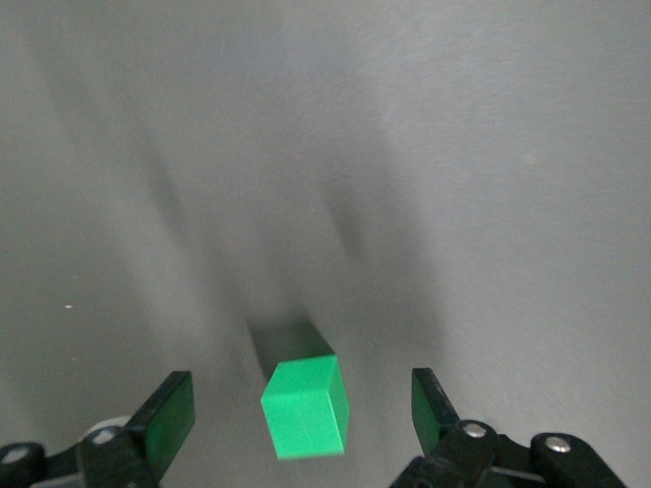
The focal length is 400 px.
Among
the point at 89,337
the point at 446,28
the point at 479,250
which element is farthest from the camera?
the point at 89,337

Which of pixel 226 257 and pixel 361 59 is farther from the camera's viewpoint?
pixel 226 257

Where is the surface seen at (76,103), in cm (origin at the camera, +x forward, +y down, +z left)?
(20.3, -7.6, 13.1)

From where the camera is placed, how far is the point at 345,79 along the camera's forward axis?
0.18 metres

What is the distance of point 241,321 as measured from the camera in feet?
0.73

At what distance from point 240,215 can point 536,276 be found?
153 millimetres

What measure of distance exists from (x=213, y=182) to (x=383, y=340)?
123 millimetres

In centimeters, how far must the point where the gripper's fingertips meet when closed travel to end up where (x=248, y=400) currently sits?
8.1

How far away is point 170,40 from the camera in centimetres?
19.0

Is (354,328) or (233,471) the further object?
(233,471)

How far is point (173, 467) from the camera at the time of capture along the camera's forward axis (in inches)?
9.78

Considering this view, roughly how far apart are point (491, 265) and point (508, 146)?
0.06 meters

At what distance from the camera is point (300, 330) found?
0.22 metres

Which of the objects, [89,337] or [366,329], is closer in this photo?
[366,329]

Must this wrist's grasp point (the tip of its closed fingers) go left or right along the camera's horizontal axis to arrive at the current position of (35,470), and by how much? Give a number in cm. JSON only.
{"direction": "left", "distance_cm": 6.2}

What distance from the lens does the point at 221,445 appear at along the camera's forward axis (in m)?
0.24

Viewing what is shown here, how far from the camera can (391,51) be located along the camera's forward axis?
0.18 metres

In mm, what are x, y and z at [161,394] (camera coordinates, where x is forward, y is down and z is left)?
(131, 49, 56)

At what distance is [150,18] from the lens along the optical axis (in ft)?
0.62

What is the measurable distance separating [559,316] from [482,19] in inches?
5.73

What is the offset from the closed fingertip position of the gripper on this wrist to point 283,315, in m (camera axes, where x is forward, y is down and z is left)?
(0.053, -0.025, 0.015)

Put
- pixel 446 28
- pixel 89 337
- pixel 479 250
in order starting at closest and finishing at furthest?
pixel 446 28 → pixel 479 250 → pixel 89 337

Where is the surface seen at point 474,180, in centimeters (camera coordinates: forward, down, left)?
(18.9, -3.3, -7.0)

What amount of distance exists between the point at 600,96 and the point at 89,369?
0.31 m

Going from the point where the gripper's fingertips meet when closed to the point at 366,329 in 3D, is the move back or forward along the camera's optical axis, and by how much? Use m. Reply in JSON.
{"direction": "forward", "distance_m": 0.049}

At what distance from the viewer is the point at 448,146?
0.19m

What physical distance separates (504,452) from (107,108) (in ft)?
0.75
